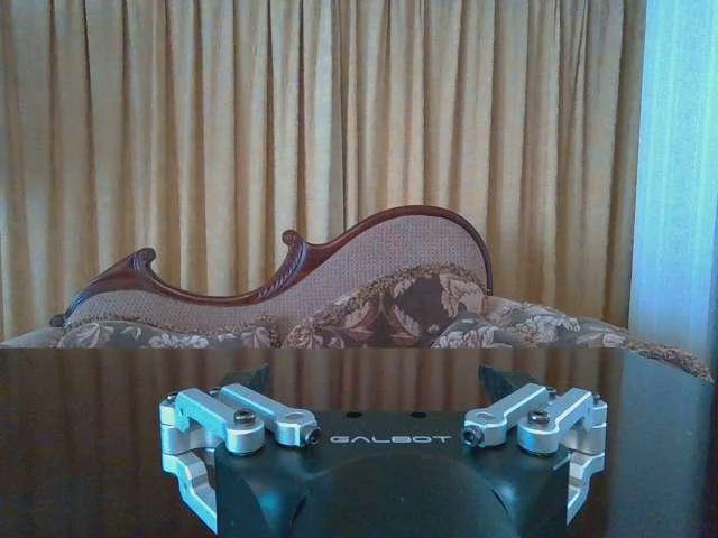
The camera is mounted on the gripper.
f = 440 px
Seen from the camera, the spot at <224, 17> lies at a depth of 7.0 ft.
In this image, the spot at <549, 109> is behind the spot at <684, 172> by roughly 2.0 ft.
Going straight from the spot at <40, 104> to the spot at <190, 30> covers 2.6 ft.
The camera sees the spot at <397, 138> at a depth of 7.5 ft.
